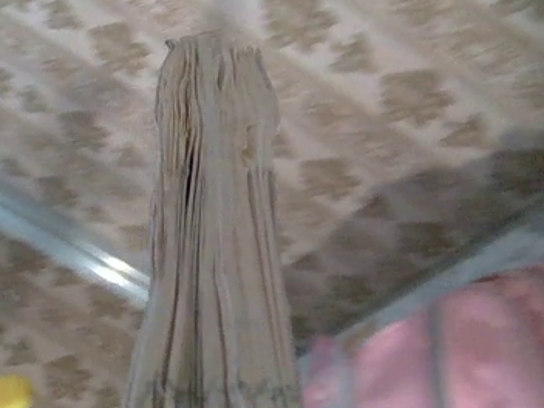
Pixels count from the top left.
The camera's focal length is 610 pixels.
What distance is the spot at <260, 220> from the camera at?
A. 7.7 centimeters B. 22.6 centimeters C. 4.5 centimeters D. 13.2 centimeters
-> A
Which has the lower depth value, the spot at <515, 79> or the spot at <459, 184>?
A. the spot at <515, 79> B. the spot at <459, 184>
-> A
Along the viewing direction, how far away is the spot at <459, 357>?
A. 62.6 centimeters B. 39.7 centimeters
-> B
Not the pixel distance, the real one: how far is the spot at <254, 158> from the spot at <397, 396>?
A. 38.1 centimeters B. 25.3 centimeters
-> A
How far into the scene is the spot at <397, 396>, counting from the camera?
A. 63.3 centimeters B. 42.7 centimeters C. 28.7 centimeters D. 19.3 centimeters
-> B
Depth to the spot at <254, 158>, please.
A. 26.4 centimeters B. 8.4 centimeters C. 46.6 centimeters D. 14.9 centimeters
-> B
